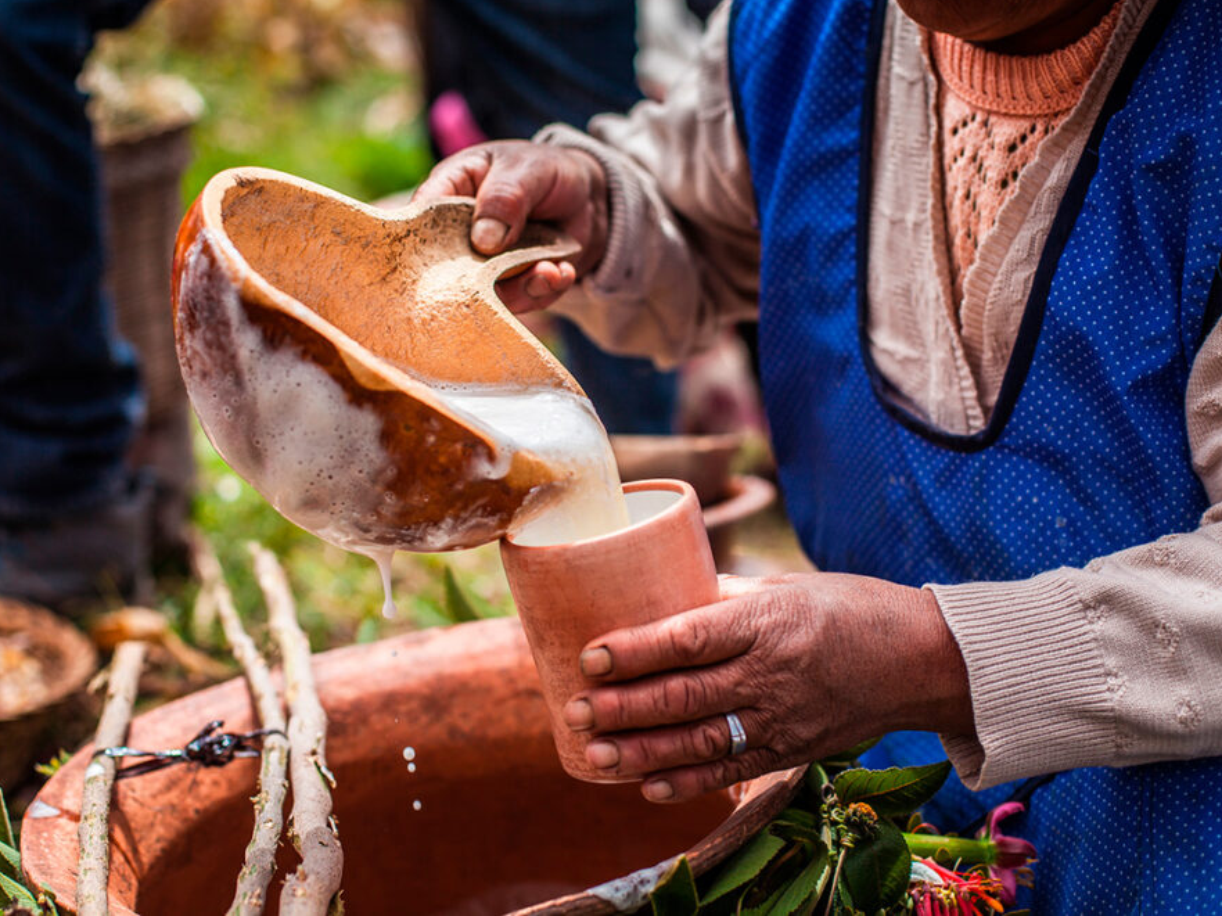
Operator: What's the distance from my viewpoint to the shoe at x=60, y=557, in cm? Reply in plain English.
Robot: Looking through the camera, the shoe at x=60, y=557 is about 190.4 centimetres away.
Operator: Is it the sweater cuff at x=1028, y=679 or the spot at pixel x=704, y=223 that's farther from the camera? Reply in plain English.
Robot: Checking the sweater cuff at x=1028, y=679 against the spot at pixel x=704, y=223, the farther from the camera turns out to be the spot at pixel x=704, y=223.
